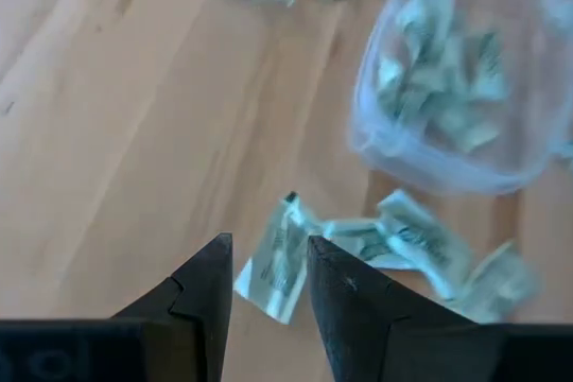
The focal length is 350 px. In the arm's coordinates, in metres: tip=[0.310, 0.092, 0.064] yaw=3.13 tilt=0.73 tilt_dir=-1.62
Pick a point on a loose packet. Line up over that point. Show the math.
Loose packet: pixel (275, 260)
Where the gripper would land: (260, 282)
Offset right in the image ≈ 0.008 m
Offset up in the image ≈ 0.010 m
Image right, in the arm's axes = (cos(yaw), sin(yaw)) = (cos(3.13), sin(3.13)) = (-1.000, 0.012)
Image up, in the arm's axes = (-sin(yaw), cos(yaw)) = (-0.012, -1.000)
Move = offset right × image right + offset up × image up = 0.008 × (-1.000, 0.012) + 0.010 × (-0.012, -1.000) = (-0.008, -0.010) m
Target = tip + move = (0.310, 0.092) + (-0.008, -0.010) = (0.302, 0.082) m
Length of the move = √((-0.008)² + (-0.010)²) = 0.013 m
Lined up already (within 0.02 m)? 0.013 < 0.02, so yes
